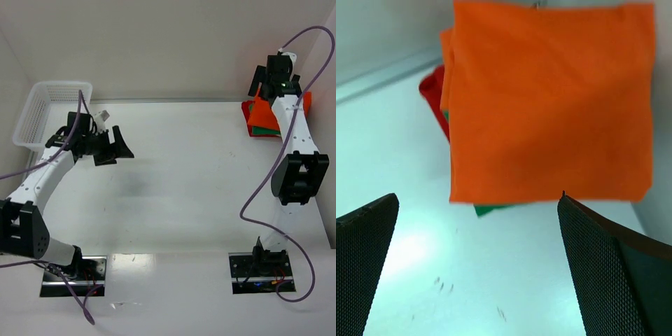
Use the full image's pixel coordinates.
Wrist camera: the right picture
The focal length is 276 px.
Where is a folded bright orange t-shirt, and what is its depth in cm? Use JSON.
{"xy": [548, 105], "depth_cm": 27.4}
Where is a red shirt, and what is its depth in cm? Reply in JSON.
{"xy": [432, 87], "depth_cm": 37.9}
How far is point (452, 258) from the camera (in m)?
0.382
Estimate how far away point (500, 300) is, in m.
0.377
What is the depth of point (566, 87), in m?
0.272
